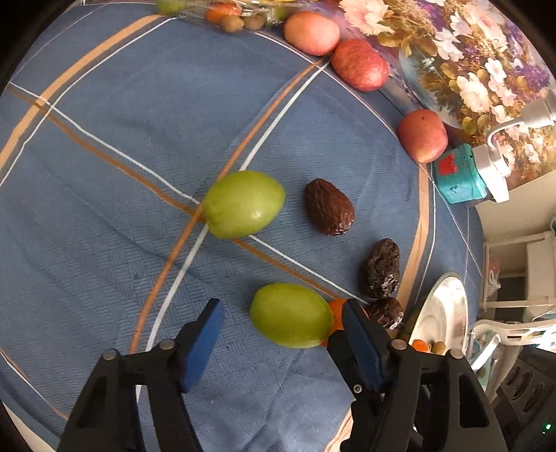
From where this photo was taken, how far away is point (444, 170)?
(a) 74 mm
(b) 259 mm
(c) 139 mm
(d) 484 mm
b
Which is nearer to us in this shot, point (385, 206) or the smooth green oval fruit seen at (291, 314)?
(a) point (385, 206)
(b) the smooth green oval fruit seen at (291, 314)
b
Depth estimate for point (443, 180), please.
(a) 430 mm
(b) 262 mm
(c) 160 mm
b
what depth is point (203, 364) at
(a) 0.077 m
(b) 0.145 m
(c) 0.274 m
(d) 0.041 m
a
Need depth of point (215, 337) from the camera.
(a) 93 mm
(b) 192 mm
a
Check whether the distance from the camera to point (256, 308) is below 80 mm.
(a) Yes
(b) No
b
